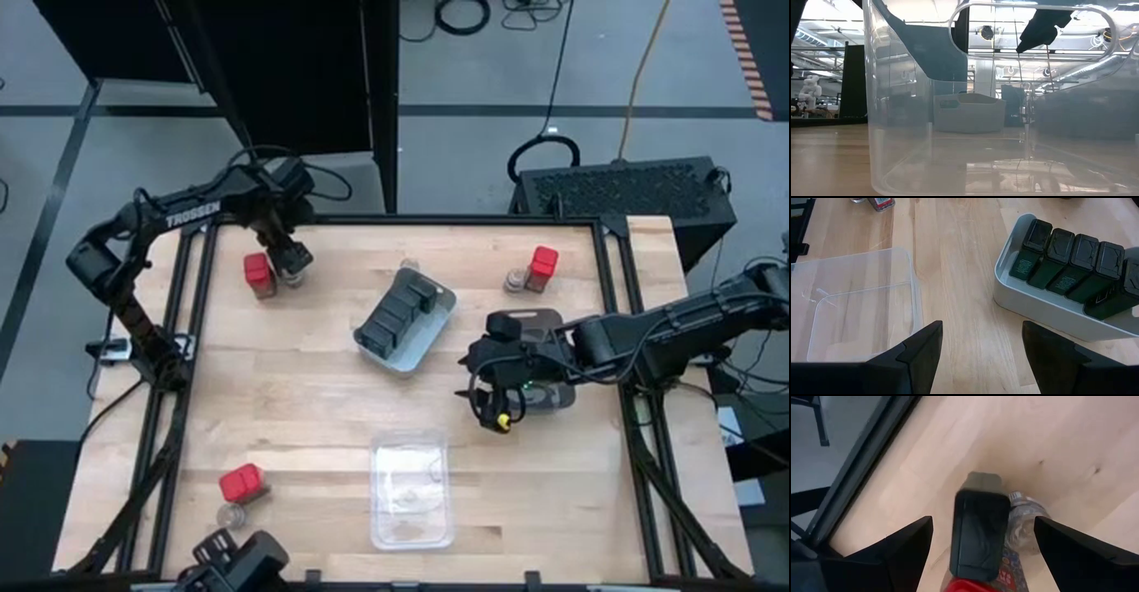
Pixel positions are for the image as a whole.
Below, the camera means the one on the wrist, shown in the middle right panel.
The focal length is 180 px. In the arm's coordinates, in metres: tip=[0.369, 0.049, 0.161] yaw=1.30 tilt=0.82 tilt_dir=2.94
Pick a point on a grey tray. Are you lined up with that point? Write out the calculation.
Grey tray: at (1035, 301)
Spot straight below the gripper: (981, 359)
Offset right in the image ≈ 0.070 m
Offset up in the image ≈ 0.061 m
Image right, in the arm's axes = (cos(yaw), sin(yaw)) = (cos(1.30), sin(1.30)) = (0.267, 0.964)
Image up, in the arm's axes = (-sin(yaw), cos(yaw)) = (-0.964, 0.267)
Move = offset right * image right + offset up * image up = 0.070 * (0.267, 0.964) + 0.061 * (-0.964, 0.267) = (-0.040, 0.084) m
New position = tip + move = (0.369, 0.049) + (-0.040, 0.084) = (0.329, 0.133) m
Distance to move = sqrt((-0.040)^2 + 0.084^2) = 0.093 m
Lined up (within 0.02 m)? 0.093 >= 0.02, so no
